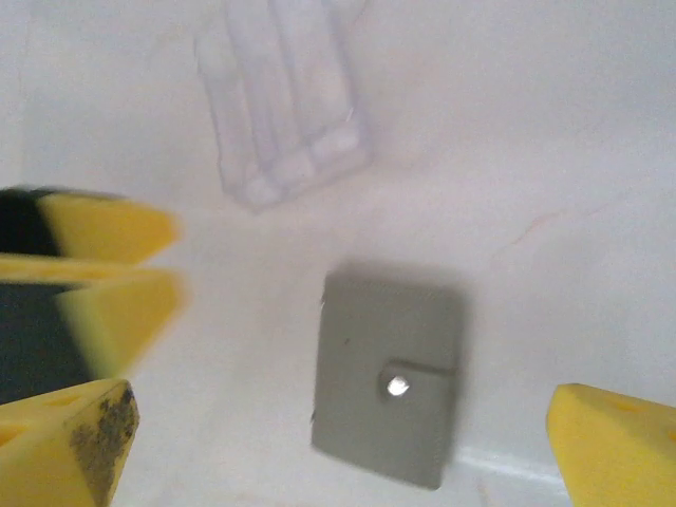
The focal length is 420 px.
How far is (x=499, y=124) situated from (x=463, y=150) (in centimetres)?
2.2

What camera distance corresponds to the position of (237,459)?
11.67 inches

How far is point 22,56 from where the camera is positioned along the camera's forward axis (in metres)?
0.449

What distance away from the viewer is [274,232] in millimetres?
282

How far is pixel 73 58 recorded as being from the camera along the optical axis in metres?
0.401

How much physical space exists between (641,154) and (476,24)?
0.106 meters

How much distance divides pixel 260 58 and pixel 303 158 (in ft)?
0.275

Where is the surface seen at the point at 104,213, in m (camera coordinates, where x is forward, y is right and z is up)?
(0.211, -0.119, 0.020)

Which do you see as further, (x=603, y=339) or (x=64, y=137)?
(x=64, y=137)

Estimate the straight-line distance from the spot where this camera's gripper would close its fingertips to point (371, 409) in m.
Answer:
0.150

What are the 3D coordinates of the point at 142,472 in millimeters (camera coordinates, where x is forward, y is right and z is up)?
(345, -163, -184)

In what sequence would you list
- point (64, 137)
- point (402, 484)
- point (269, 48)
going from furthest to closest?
point (64, 137)
point (269, 48)
point (402, 484)

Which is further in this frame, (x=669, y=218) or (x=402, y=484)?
(x=402, y=484)

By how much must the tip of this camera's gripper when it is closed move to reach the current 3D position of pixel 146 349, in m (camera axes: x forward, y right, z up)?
(0.044, -0.065, 0.002)

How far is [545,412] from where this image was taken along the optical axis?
20.2 cm

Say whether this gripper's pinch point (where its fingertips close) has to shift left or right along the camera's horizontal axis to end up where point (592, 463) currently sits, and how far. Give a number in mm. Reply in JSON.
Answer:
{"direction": "right", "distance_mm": 48}

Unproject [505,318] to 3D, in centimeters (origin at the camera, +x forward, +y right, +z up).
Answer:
(21.2, 8.7, -3.3)

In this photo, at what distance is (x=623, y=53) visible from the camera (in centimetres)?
18.8

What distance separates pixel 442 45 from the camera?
0.750 ft

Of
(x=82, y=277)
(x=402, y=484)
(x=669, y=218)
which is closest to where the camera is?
(x=82, y=277)

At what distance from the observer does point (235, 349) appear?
0.975ft

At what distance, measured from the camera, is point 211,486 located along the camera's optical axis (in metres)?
0.308

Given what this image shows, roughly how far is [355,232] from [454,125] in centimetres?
8.3

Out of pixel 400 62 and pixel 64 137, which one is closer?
pixel 400 62

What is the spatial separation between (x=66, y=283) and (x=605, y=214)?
0.716ft

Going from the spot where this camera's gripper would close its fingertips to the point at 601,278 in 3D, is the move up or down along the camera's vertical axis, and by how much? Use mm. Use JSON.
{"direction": "up", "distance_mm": 22}

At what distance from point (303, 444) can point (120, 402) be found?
0.670 feet
